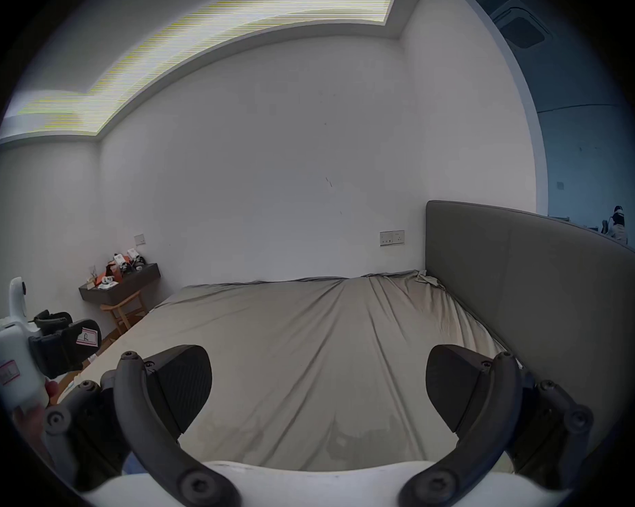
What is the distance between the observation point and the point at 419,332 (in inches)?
27.66

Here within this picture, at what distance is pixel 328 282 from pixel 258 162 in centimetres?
93.8

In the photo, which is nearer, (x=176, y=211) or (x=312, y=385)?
(x=312, y=385)

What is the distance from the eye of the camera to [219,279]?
1.416m

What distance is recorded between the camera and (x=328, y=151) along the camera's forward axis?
112.9 cm

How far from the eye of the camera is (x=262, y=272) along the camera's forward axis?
1.380 m

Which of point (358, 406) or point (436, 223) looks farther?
point (436, 223)

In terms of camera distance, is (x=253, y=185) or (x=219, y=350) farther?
(x=253, y=185)

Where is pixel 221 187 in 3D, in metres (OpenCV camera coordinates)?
(-0.674, -0.467, 1.213)

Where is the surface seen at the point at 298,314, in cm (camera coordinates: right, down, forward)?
(-9.8, 31.3, 96.3)

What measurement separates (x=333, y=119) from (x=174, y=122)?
127.8 centimetres

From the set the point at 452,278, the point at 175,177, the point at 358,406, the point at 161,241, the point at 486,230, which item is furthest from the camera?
the point at 161,241

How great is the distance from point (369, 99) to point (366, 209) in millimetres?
777

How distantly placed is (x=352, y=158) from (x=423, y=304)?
3.156 ft

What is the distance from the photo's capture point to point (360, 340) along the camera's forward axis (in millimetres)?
722

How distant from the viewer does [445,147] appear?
98.0cm

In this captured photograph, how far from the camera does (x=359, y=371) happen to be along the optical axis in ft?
1.877

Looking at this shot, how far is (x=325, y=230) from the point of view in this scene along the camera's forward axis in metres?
1.276

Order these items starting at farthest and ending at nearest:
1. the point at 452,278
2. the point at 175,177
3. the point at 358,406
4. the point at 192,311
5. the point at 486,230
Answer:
1. the point at 175,177
2. the point at 192,311
3. the point at 452,278
4. the point at 486,230
5. the point at 358,406

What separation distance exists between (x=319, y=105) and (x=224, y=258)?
4.186 ft

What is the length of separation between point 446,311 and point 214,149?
1.747 meters

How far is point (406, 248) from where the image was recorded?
1.284m

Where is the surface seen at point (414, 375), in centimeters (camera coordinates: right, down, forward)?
(31.8, 40.1, 50.4)
